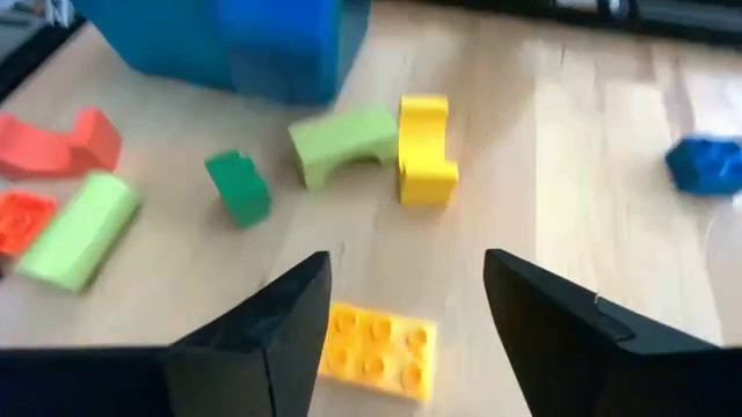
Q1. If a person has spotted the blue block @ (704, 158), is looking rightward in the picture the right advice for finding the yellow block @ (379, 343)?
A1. no

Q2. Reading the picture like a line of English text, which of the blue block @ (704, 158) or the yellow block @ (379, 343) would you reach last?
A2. the blue block

